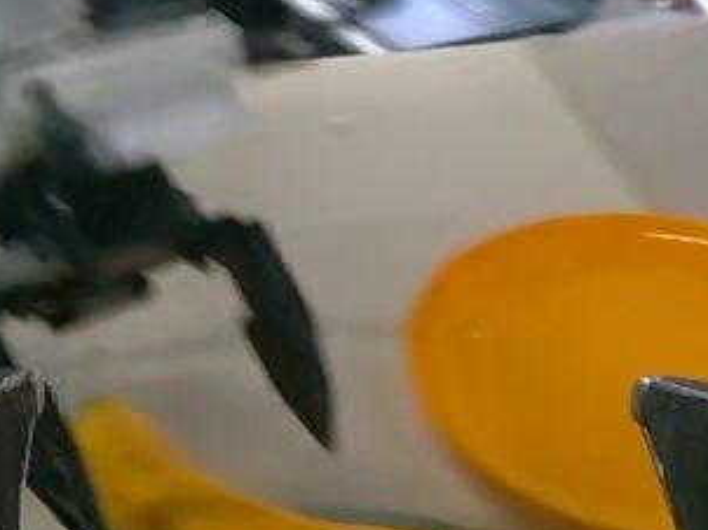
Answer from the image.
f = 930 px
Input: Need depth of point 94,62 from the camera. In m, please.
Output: 0.242 metres
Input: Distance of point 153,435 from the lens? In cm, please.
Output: 31.0 centimetres
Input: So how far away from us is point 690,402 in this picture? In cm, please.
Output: 9.4 centimetres
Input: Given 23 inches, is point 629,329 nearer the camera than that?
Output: yes
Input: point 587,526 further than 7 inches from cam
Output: yes
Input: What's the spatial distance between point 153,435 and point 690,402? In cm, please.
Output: 24.3 centimetres
